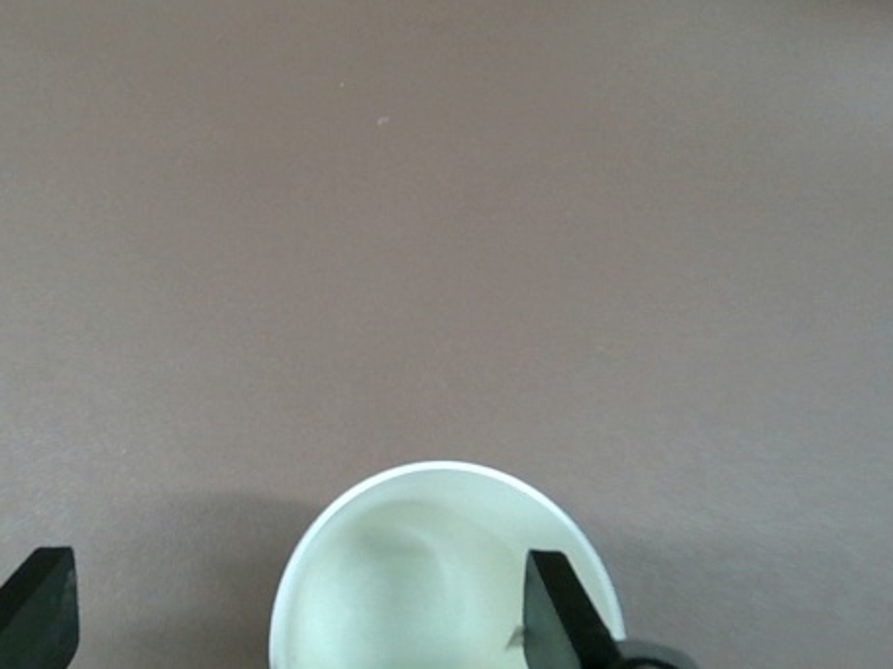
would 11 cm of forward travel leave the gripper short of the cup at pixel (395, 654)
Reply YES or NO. NO
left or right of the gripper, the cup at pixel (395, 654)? right
